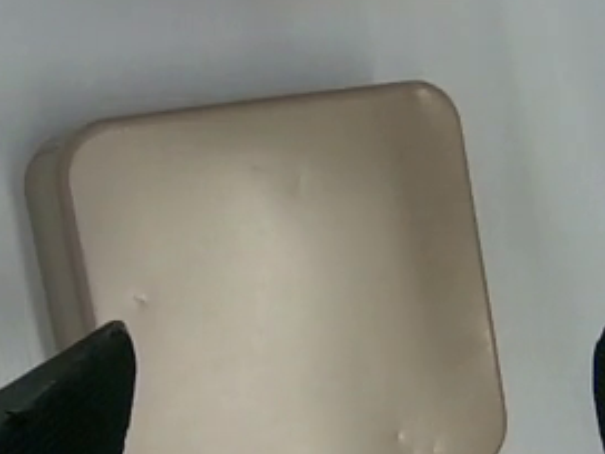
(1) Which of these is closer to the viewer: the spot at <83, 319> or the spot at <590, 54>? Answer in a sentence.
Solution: The closer one is the spot at <83, 319>.
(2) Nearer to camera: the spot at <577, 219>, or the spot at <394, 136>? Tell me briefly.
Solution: The spot at <394, 136>.
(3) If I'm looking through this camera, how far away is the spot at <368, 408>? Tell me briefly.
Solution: About 0.369 meters from the camera.
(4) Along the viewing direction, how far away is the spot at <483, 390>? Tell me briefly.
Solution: Around 0.398 meters.
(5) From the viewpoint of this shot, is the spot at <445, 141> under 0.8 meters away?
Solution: yes
